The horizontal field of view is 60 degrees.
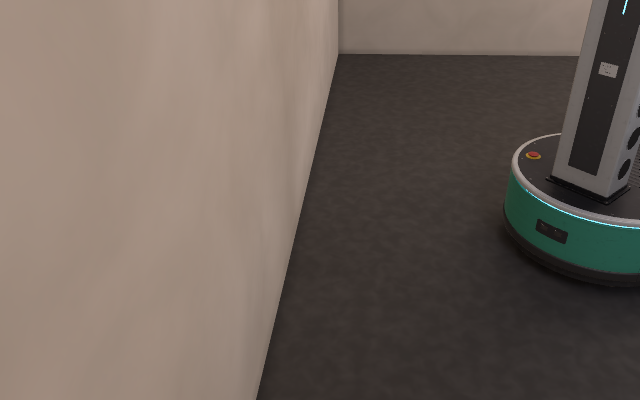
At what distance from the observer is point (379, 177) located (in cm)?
228.3

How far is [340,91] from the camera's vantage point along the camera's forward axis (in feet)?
10.165

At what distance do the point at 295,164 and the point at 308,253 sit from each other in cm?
30.7

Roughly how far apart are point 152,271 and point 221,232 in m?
0.313

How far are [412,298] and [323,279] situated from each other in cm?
28.3

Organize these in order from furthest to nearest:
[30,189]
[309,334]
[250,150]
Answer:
[309,334] → [250,150] → [30,189]

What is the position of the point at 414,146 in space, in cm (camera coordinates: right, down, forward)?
(42.8, -24.2, 251.1)

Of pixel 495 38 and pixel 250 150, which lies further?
pixel 495 38

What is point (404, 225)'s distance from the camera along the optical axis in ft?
6.528

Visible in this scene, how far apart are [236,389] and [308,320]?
0.458 meters

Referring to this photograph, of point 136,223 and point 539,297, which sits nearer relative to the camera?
point 136,223

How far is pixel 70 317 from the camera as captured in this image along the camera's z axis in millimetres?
513

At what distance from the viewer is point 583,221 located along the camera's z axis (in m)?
1.565

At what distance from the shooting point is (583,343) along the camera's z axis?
4.931 feet

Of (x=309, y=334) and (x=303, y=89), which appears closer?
(x=309, y=334)

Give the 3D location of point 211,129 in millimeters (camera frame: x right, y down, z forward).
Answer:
(-181, -118, 927)

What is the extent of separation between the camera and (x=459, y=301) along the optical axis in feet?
5.421

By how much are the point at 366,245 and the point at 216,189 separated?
39.45 inches

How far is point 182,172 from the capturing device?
2.610ft

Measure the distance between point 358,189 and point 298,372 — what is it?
36.68 inches

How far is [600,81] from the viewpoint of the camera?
1.476 meters

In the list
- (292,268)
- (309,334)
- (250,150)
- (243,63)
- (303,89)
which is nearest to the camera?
(243,63)

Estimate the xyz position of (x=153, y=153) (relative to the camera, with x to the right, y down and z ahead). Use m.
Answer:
(-0.207, -0.058, 0.690)
